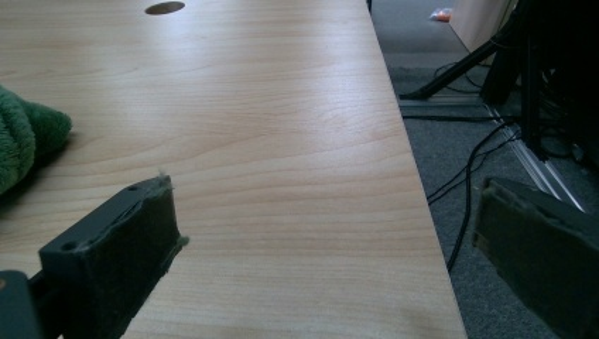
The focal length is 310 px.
camera to the spot at (505,116) longer than camera to the spot at (204,146)? Yes
camera to the spot at (291,173) longer than camera to the spot at (140,271)? Yes
camera to the spot at (209,75) longer than camera to the spot at (558,98)? No
Report the depth value at the spot at (411,31). Measure in m. Just the number. 1.880
What's the 3D distance the spot at (209,75) to the spot at (558,98), in m? Just the number. 1.339
